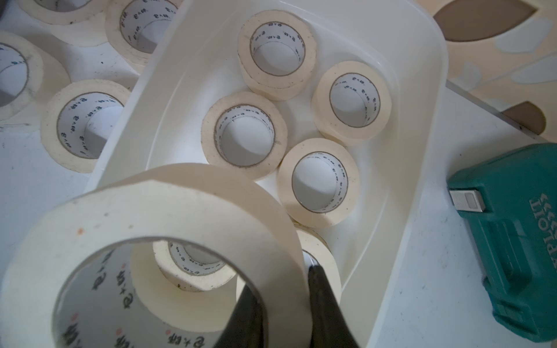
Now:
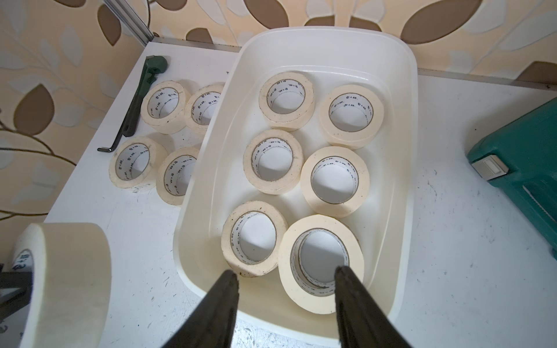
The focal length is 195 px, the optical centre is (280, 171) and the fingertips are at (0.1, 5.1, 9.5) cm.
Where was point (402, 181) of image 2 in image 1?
[399, 203]
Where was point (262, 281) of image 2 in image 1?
[208, 294]
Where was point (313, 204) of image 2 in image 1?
[289, 206]
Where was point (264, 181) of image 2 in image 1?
[229, 165]
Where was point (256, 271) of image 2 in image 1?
[202, 285]
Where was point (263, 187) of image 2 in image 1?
[227, 173]
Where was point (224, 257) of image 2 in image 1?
[157, 262]
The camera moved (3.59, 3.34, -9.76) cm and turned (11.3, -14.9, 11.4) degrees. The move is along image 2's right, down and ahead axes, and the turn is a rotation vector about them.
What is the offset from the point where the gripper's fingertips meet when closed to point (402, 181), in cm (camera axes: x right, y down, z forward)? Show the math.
Same point in image 1: (399, 203)
Lens distortion: small
Corrected for the turn = (399, 203) rotated by (-11.3, 14.9, -11.4) degrees = (503, 219)
Disparity in x = 503 − 402 = 101 px
Pixels from centre = 503 − 280 = 223 px
Depth = (focal length × move right − pixels from centre × move ahead) ÷ disparity = (195 × 3.59 − 223 × (-9.76)) ÷ 101 = (700.05 − (-2176.48)) ÷ 101 = 2876.53 ÷ 101 = 28.5 cm
Right of the camera = (x − centre x) × depth ÷ focal length = (402 − 280) × 28.5 ÷ 195 = 17.8 cm
Down from the camera = (y − centre y) × depth ÷ focal length = (181 − 171) × 28.5 ÷ 195 = 1.5 cm
From the fingertips = (right, down, depth) − fingertips = (17.8, 1.5, 28.5) − (0.1, 5.1, 9.5) = (17.7, -3.6, 19.0) cm
Is that point where the fingertips would close? no
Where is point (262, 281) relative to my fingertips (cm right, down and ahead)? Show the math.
Same point in image 1: (208, 294)
Lens distortion: small
Corrected for the turn = (208, 294) rotated by (-11.3, 14.9, -11.4) degrees = (287, 357)
Disparity in y = 357 − 281 = 76 px
Pixels from centre = 357 − 171 = 186 px
Depth = (focal length × move down − pixels from centre × move ahead) ÷ disparity = (195 × 3.34 − 186 × (-9.76)) ÷ 76 = (651.3 − (-1815.36)) ÷ 76 = 2466.66 ÷ 76 = 32.5 cm
Right of the camera ≈ -3.0 cm
Down from the camera ≈ 17.2 cm
From the fingertips = (right, down, depth) − fingertips = (-3.0, 17.2, 32.5) − (0.1, 5.1, 9.5) = (-3.1, 12.1, 23.0) cm
Is that point where the fingertips would close? no
